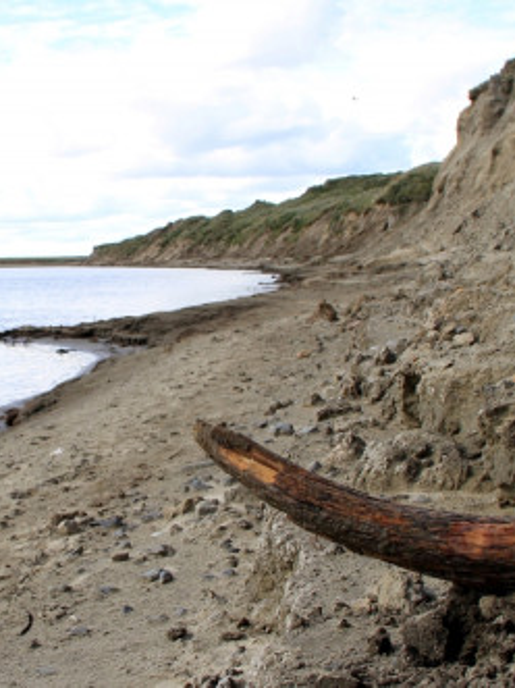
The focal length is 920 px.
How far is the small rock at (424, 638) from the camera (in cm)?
349.6
